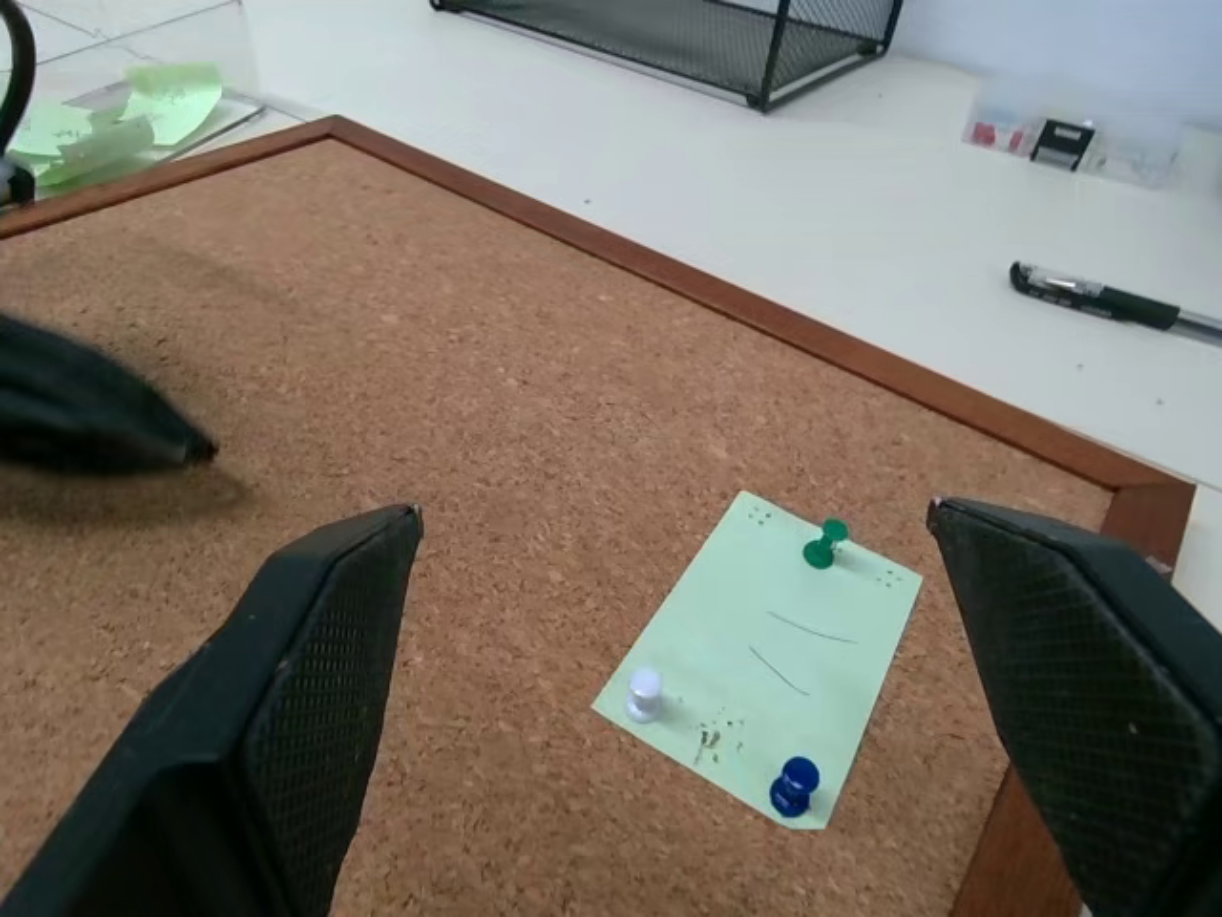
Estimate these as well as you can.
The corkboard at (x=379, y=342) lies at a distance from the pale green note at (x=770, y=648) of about 0.155 m.
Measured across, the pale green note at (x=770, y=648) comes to 0.050 m.
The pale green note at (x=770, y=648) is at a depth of 0.170 m.
